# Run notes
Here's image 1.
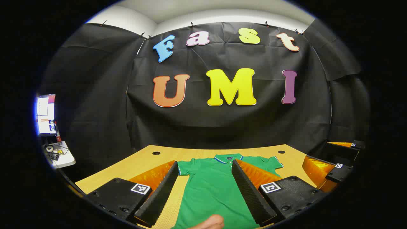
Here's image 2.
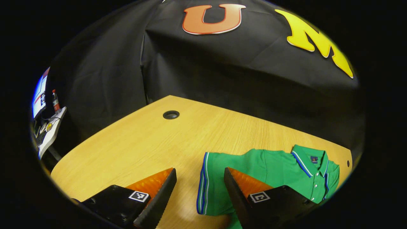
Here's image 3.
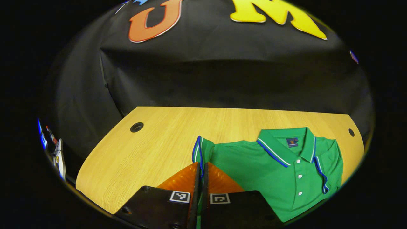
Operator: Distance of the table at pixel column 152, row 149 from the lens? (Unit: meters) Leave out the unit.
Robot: 0.225
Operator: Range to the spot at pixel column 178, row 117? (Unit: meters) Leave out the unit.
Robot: 0.329
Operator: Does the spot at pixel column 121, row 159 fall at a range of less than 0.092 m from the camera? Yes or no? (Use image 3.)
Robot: no
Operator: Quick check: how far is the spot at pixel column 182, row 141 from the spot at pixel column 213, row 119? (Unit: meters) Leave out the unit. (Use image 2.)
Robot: 0.125
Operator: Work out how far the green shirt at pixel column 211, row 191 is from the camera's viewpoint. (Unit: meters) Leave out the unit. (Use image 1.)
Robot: 0.261
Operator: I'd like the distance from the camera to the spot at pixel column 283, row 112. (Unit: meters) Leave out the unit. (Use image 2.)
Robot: 0.276
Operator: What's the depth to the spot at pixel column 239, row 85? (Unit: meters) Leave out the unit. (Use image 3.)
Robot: 0.278
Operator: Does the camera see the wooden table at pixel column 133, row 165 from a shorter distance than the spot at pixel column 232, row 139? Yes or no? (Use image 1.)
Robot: yes
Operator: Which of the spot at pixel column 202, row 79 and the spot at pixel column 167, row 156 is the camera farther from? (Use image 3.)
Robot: spot at pixel column 202, row 79
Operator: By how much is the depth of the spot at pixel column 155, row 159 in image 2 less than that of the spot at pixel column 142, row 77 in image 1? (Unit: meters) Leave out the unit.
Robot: 0.505
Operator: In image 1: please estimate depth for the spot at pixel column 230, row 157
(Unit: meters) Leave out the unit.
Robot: 0.536
